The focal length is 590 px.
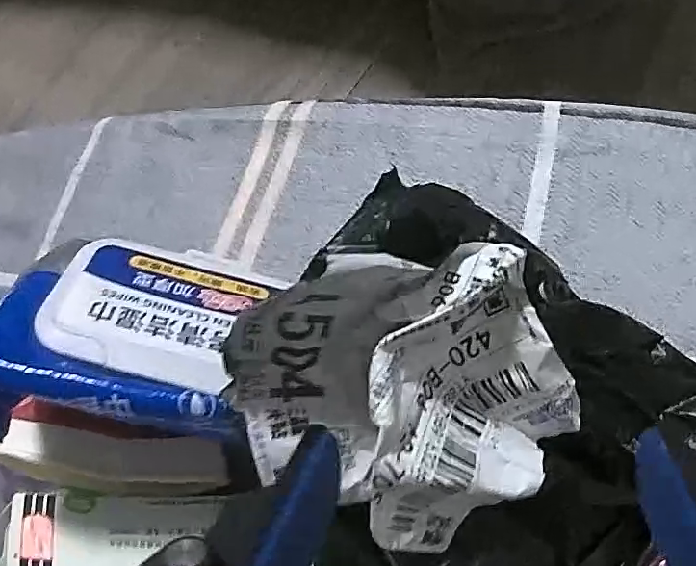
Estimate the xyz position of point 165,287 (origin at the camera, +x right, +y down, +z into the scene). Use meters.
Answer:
(-0.061, 0.001, 0.189)

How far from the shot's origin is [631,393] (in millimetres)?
146

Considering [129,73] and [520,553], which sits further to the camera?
[129,73]

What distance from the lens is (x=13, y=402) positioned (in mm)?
155

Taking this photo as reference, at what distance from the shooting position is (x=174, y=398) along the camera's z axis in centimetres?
14.8

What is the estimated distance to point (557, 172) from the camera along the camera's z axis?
0.23 metres

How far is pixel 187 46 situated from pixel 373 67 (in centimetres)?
26.8

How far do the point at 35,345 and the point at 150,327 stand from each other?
0.120 ft

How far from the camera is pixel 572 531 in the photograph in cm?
14.3

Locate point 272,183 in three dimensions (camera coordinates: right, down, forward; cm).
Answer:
(-3.5, -4.5, 26.8)

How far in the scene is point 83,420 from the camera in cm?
20.3

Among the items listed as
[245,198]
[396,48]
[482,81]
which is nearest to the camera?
[245,198]

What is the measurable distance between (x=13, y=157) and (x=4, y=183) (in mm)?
19

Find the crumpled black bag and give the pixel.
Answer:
(565,530)

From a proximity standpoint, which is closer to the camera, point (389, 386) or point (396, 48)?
point (389, 386)

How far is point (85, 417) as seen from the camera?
20.3cm

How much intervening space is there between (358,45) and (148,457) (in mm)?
536

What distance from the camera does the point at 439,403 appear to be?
0.13 metres
